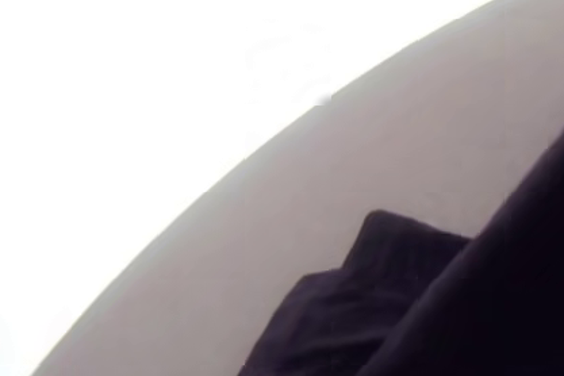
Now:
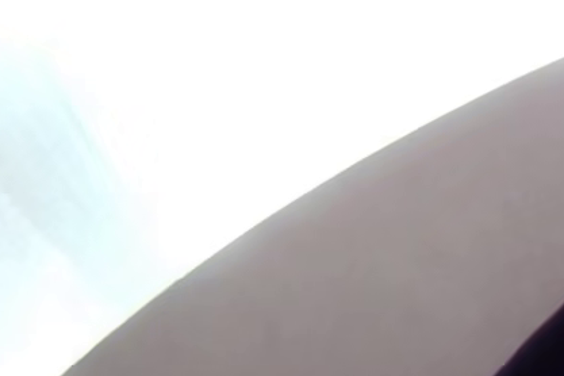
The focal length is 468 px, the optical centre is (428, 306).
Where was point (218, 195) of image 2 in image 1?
[41, 312]
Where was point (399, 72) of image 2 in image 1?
[150, 183]
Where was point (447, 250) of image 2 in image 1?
[136, 364]
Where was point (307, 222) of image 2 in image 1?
[71, 348]
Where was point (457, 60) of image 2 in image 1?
[198, 156]
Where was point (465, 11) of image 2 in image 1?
[194, 114]
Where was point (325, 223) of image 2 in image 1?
[79, 349]
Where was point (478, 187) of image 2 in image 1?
[159, 308]
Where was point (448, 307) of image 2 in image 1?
out of view
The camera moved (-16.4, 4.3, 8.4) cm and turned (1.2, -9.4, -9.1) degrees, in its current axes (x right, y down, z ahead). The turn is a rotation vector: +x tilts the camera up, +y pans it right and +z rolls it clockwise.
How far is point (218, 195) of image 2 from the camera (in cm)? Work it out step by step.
Match in image 1: (41, 312)
Lens distortion: too large to triangulate
Depth: about 33.0 cm
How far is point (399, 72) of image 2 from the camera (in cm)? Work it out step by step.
Match in image 1: (150, 183)
Lens distortion: too large to triangulate
Depth: about 35.4 cm
